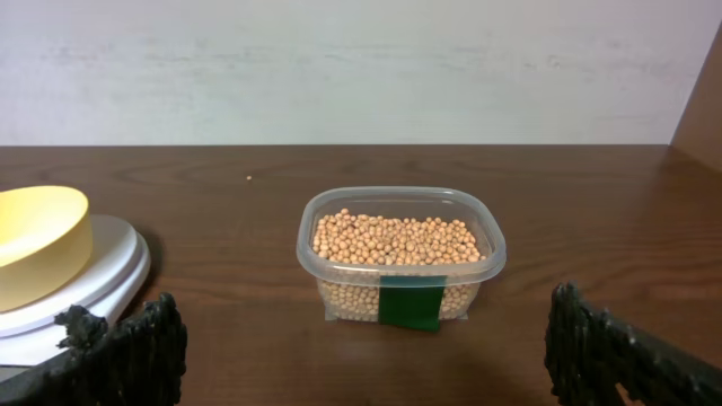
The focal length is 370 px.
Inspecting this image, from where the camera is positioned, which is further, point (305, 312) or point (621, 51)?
point (621, 51)

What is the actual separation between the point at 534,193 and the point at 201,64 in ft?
1.687

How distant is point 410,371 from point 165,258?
26.4 cm

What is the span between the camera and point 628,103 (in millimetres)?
600

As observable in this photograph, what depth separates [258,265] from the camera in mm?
360

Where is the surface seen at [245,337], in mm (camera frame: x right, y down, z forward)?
(-89, 108, 289)

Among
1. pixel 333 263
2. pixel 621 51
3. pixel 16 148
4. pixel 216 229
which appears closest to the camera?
pixel 333 263

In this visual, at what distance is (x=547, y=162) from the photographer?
0.568 m

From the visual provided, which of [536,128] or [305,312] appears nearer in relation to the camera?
[305,312]

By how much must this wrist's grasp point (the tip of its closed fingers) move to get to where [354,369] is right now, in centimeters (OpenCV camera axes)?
(-0.2, 8.7, 17.0)

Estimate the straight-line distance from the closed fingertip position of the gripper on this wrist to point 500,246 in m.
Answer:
0.205

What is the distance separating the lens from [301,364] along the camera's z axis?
26.8cm

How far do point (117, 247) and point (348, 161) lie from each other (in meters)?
0.324

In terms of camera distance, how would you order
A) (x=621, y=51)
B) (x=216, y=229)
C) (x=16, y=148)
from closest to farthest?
(x=216, y=229) < (x=621, y=51) < (x=16, y=148)

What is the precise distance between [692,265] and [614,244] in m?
0.067

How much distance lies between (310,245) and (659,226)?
0.414 m

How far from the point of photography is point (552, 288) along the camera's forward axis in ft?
1.097

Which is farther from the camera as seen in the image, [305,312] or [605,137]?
[605,137]

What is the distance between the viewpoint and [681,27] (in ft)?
1.791

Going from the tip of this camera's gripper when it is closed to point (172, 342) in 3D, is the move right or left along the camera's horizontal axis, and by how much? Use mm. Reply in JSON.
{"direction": "left", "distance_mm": 47}

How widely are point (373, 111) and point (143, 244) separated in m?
0.386

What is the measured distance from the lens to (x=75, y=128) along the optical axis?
0.594 meters

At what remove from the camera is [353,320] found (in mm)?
302

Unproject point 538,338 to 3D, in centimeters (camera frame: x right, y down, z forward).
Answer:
(14.2, 10.8, 28.4)

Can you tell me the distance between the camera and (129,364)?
0.077 m

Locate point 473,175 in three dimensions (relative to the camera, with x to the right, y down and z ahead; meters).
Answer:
(0.168, -0.037, 0.530)

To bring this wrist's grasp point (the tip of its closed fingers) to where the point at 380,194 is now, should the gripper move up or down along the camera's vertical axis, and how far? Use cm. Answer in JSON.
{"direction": "up", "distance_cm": 4.1}
